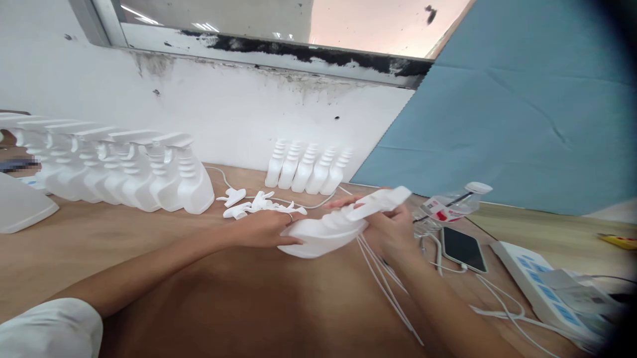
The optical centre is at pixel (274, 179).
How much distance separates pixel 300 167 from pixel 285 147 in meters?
0.097

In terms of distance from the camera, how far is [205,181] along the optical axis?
400mm

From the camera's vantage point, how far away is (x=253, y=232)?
0.816 feet

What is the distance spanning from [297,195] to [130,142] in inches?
17.54

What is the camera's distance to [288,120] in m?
0.509

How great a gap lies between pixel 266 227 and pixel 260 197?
21.5 cm

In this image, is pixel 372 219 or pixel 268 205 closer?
pixel 372 219

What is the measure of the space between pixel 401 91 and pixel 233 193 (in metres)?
0.584

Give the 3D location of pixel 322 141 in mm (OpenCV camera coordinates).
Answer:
(167, -175, 547)

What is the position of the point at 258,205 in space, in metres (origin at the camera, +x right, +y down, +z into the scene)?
(-0.047, 0.095, 0.441)

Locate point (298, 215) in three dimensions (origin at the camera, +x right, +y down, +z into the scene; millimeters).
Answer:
(42, 85, 277)

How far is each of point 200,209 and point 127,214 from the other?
0.187 metres

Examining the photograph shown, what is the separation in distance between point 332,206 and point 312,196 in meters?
0.311

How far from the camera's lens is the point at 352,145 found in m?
0.545

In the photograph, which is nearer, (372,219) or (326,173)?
(372,219)

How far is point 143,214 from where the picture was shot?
0.409 m

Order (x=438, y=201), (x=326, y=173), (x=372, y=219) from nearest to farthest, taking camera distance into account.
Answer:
(x=372, y=219) < (x=438, y=201) < (x=326, y=173)

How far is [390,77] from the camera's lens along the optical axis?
0.430 m

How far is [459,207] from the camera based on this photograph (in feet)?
1.135

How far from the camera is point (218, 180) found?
0.556 m

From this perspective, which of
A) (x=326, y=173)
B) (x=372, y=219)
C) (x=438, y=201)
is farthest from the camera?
(x=326, y=173)

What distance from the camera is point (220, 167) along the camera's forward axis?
0.652m

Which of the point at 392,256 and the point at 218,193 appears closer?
the point at 392,256
